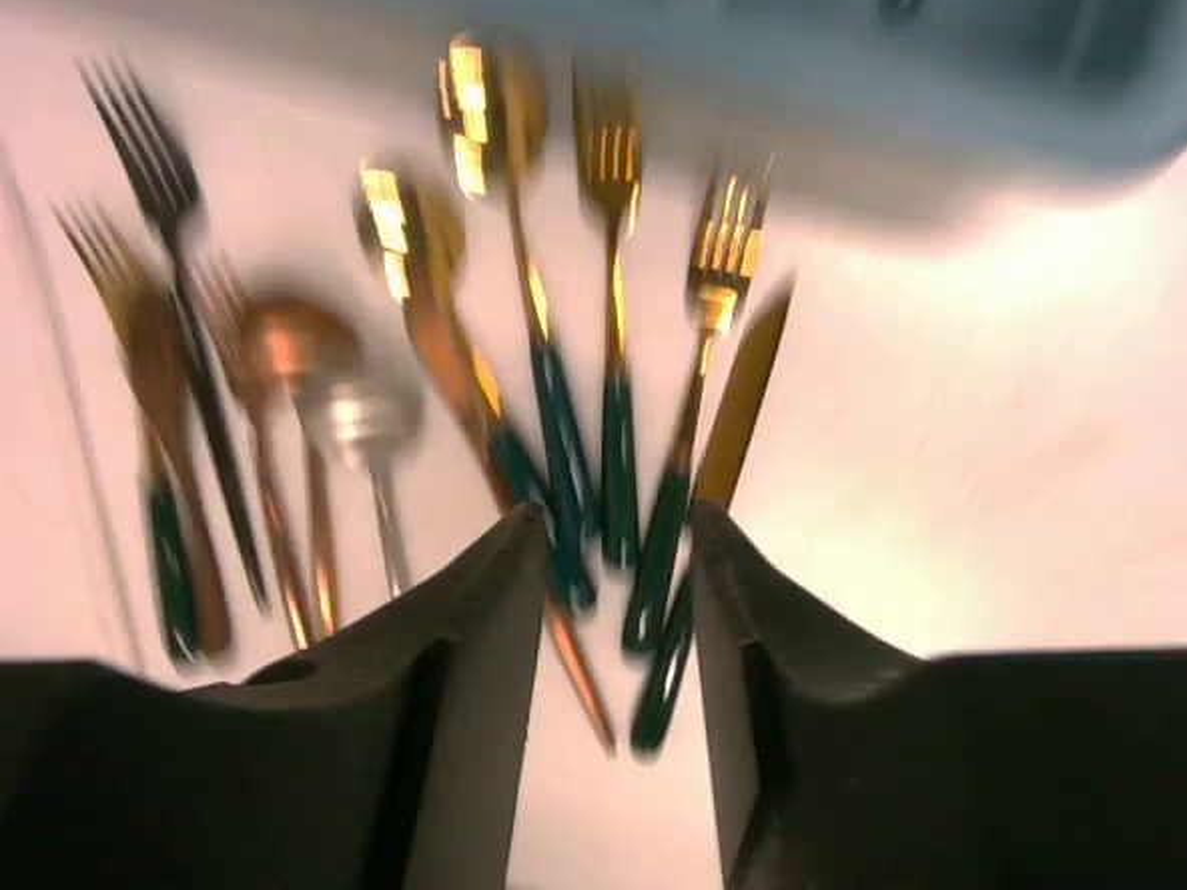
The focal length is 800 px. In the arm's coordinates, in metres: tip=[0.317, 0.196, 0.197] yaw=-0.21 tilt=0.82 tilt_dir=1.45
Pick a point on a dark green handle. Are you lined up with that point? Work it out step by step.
Dark green handle: at (648, 604)
Where the gripper would land, going straight down: (672, 439)
Error right in the image ≈ -0.010 m
Error up in the image ≈ -0.067 m
Image right, in the arm's axes = (cos(yaw), sin(yaw)) = (cos(-0.21), sin(-0.21)) = (0.978, -0.208)
Image up, in the arm's axes = (-sin(yaw), cos(yaw)) = (0.208, 0.978)
Move = error right × image right + error up × image up = -0.010 × (0.978, -0.208) + (-0.067) × (0.208, 0.978) = (-0.024, -0.063) m
New position = tip + move = (0.317, 0.196) + (-0.024, -0.063) = (0.293, 0.133) m
Length of the move = √((-0.024)² + (-0.063)²) = 0.067 m
Lined up (within 0.02 m)? 0.067 ≥ 0.02, so no
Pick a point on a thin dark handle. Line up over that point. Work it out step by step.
Thin dark handle: at (656, 700)
Where the gripper would land, going straight down: (672, 439)
Error right in the image ≈ -0.008 m
Error up in the image ≈ -0.108 m
Image right, in the arm's axes = (cos(yaw), sin(yaw)) = (cos(-0.21), sin(-0.21)) = (0.978, -0.208)
Image up, in the arm's axes = (-sin(yaw), cos(yaw)) = (0.208, 0.978)
Move = error right × image right + error up × image up = -0.008 × (0.978, -0.208) + (-0.108) × (0.208, 0.978) = (-0.030, -0.104) m
New position = tip + move = (0.317, 0.196) + (-0.030, -0.104) = (0.287, 0.092) m
Length of the move = √((-0.030)² + (-0.104)²) = 0.108 m
Lined up already (within 0.02 m)? 0.108 ≥ 0.02, so no
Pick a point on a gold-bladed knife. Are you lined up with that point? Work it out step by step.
Gold-bladed knife: at (754, 357)
Where the gripper would land, going straight down: (672, 439)
Error right in the image ≈ 0.032 m
Error up in the image ≈ 0.031 m
Image right, in the arm's axes = (cos(yaw), sin(yaw)) = (cos(-0.21), sin(-0.21)) = (0.978, -0.208)
Image up, in the arm's axes = (-sin(yaw), cos(yaw)) = (0.208, 0.978)
Move = error right × image right + error up × image up = 0.032 × (0.978, -0.208) + 0.031 × (0.208, 0.978) = (0.038, 0.024) m
New position = tip + move = (0.317, 0.196) + (0.038, 0.024) = (0.355, 0.220) m
Length of the move = √(0.038² + 0.024²) = 0.045 m
Lined up (within 0.02 m)? 0.045 ≥ 0.02, so no
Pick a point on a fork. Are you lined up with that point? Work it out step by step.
Fork: at (728, 229)
Where the gripper would land, going straight down: (672, 439)
Error right in the image ≈ 0.022 m
Error up in the image ≈ 0.078 m
Image right, in the arm's axes = (cos(yaw), sin(yaw)) = (cos(-0.21), sin(-0.21)) = (0.978, -0.208)
Image up, in the arm's axes = (-sin(yaw), cos(yaw)) = (0.208, 0.978)
Move = error right × image right + error up × image up = 0.022 × (0.978, -0.208) + 0.078 × (0.208, 0.978) = (0.038, 0.072) m
New position = tip + move = (0.317, 0.196) + (0.038, 0.072) = (0.355, 0.268) m
Length of the move = √(0.038² + 0.072²) = 0.081 m
Lined up (within 0.02 m)? 0.081 ≥ 0.02, so no
